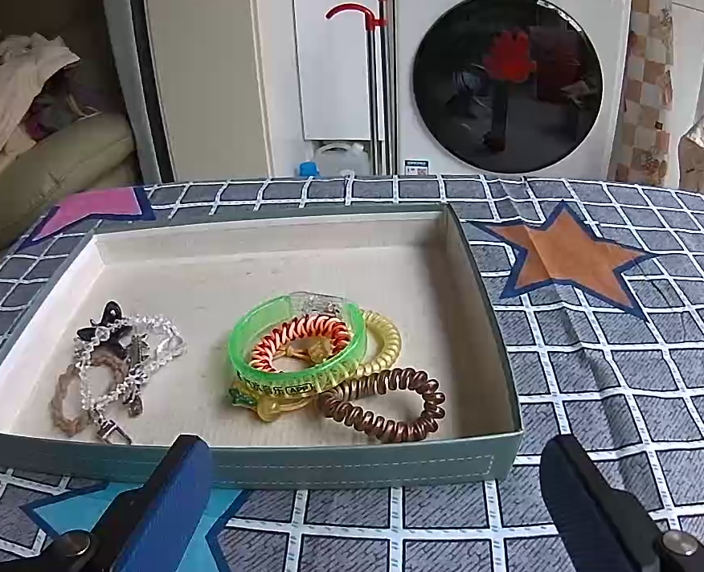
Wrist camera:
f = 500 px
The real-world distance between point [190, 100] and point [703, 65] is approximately 1439 mm.
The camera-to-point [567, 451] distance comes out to 89 mm.
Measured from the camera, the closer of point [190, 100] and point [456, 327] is point [456, 327].
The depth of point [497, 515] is 193 mm.
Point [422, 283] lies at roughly 334 mm from the camera.
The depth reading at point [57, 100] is 1011 mm.
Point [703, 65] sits 1104 mm from the camera.
